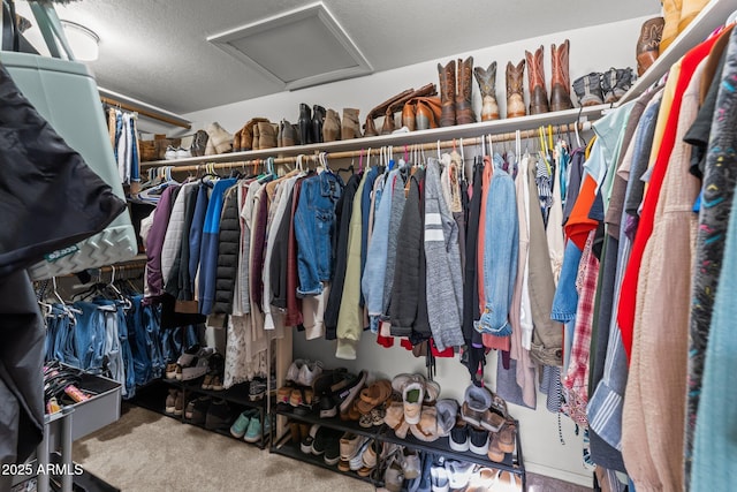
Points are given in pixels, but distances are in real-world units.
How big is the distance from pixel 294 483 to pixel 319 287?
1132 millimetres

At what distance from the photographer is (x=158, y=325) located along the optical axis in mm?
2250

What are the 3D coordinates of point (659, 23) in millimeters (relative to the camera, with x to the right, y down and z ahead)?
(1012, -774, 1011)

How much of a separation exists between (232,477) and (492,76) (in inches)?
98.9

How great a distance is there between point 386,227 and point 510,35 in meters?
1.29

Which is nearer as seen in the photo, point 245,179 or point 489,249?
point 489,249

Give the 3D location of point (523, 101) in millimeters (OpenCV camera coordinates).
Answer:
(719, -668, 1348)

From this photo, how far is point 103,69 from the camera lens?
1.88 metres

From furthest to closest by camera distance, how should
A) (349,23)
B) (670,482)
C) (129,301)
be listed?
(129,301)
(349,23)
(670,482)

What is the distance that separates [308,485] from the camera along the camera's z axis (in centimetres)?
154

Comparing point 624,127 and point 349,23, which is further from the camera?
point 349,23

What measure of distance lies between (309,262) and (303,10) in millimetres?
1169

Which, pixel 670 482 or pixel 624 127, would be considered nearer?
pixel 670 482

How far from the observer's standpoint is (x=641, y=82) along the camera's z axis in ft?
2.91

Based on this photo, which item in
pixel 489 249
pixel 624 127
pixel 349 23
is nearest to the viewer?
pixel 624 127

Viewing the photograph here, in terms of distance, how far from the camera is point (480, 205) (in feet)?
3.80

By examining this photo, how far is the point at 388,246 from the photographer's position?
1.20 m

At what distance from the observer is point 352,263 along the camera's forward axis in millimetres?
1303

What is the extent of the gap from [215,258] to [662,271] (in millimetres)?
1591

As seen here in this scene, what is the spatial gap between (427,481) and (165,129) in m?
3.40

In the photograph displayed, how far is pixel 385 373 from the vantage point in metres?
1.89

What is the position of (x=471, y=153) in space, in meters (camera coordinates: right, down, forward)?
(0.58, -0.52, 1.65)

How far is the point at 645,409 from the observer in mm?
410
